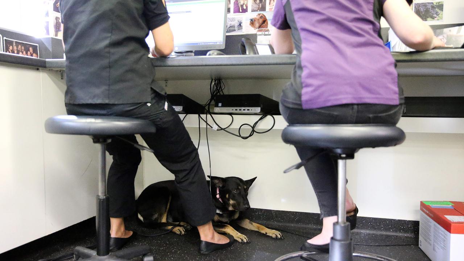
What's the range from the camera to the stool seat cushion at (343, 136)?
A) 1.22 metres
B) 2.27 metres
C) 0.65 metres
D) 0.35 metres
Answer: A
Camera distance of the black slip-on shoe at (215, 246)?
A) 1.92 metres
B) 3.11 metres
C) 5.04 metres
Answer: A
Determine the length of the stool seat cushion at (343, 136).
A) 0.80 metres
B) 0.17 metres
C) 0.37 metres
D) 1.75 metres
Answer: C
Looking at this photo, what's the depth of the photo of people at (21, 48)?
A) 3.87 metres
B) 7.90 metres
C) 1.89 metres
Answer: C
